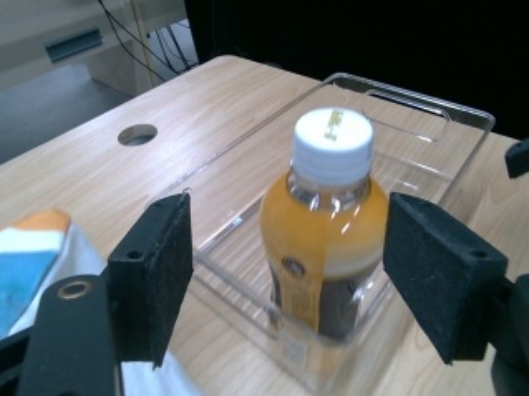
Q: Would you mind estimating how wide the white cap is? Give it in millimeters. Roughly is fine.
A: ~28 mm
